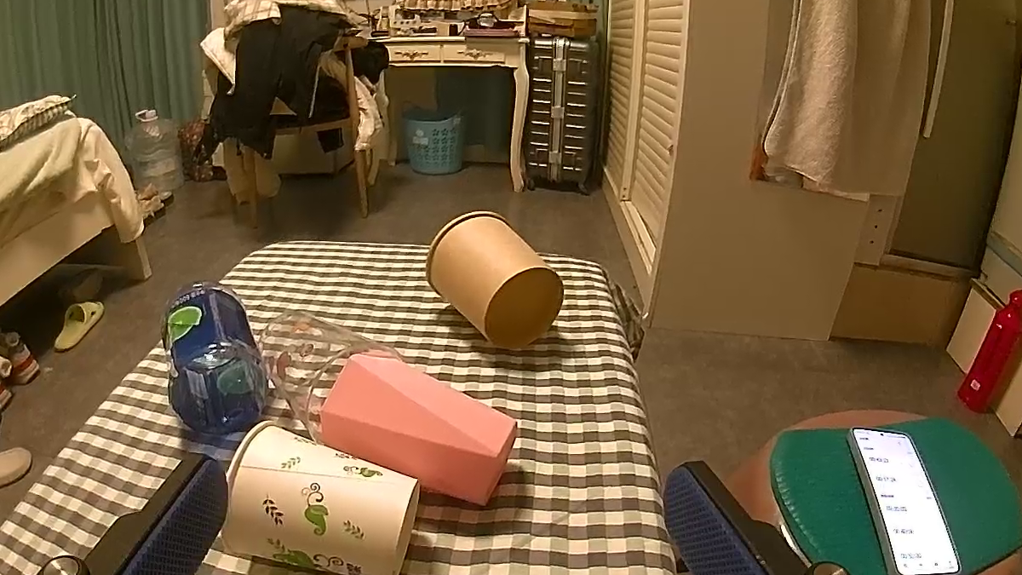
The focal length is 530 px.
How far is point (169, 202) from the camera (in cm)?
239.6
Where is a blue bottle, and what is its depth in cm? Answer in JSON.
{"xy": [218, 381], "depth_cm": 30.7}
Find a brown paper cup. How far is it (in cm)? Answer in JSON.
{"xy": [483, 265], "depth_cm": 39.6}
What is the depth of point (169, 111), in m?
2.99
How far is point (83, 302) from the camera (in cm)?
142.0
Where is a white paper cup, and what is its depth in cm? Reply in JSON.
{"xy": [312, 508], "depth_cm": 21.4}
